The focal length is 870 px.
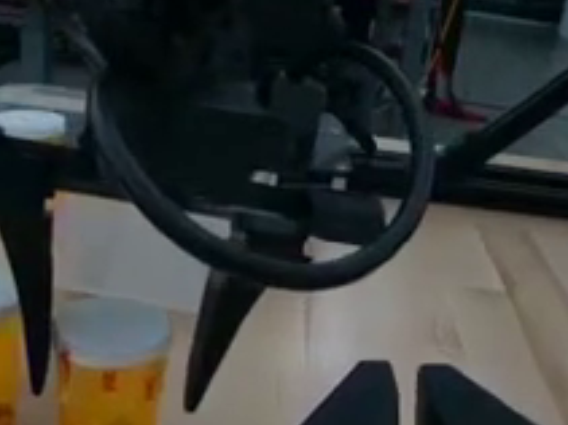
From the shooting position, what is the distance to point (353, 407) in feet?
0.291

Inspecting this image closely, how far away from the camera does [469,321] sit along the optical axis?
0.552m

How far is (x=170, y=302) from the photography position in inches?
20.38

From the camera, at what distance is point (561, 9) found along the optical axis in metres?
4.880

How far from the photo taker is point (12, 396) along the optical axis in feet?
1.241

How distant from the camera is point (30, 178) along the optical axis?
0.324 metres

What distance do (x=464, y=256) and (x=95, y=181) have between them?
38.1 centimetres

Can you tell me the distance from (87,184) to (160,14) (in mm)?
84

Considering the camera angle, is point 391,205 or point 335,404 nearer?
point 335,404

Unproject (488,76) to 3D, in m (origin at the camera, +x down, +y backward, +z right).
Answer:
(-0.608, -3.904, 0.923)

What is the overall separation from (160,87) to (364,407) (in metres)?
0.207

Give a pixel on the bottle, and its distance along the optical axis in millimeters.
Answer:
[114, 388], 340 millimeters

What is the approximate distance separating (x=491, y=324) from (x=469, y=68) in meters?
3.639

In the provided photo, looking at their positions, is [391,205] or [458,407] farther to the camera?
[391,205]

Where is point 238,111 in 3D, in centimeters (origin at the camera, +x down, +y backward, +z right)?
(-3.2, -28.3, -1.4)

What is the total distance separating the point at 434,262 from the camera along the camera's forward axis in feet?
2.092

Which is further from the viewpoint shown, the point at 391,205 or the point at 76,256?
the point at 391,205

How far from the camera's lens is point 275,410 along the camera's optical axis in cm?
43.1
